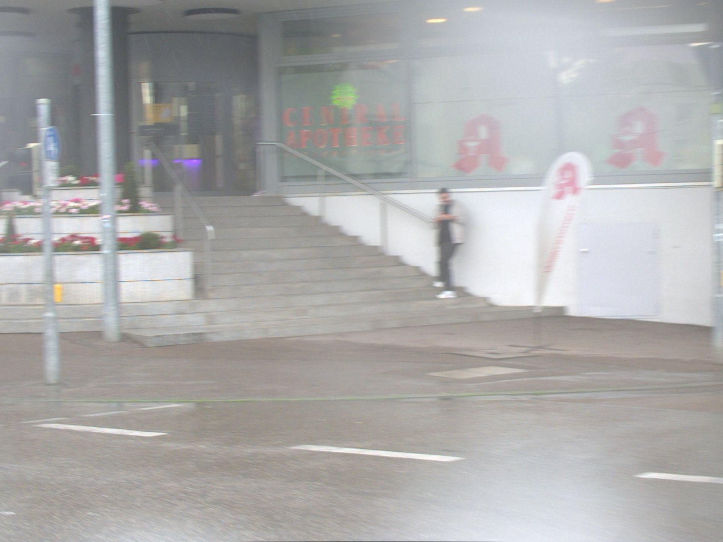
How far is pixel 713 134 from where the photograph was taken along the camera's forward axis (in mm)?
23868

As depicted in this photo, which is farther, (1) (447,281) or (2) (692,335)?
(1) (447,281)

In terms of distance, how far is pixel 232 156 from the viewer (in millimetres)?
35899

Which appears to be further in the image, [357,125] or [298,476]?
[357,125]

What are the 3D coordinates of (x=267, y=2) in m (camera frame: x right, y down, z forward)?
(-1.49, -4.21, 24.41)

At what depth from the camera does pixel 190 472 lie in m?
11.0

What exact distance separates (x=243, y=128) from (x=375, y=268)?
5.37 m

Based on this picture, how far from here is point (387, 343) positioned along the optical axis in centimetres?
2149

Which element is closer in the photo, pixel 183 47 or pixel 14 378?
pixel 14 378

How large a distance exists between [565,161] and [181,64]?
785cm

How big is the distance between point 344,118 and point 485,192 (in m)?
2.85

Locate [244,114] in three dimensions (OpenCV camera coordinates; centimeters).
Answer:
(-219, -290, 2887)

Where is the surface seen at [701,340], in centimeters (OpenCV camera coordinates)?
(493, 100, 2245)

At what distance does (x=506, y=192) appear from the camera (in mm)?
24796

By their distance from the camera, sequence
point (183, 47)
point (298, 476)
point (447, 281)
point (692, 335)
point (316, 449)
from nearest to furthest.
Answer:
point (298, 476) < point (316, 449) < point (692, 335) < point (447, 281) < point (183, 47)

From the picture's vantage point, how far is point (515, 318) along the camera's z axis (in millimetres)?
23907

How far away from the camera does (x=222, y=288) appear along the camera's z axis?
75.5ft

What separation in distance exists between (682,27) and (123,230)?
30.6 feet

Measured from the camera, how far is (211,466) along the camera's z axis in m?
11.3

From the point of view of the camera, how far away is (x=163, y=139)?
2838cm

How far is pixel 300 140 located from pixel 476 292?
4.05 metres

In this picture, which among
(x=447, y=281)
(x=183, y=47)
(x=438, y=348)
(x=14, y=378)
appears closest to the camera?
(x=14, y=378)

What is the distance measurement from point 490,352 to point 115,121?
8192mm
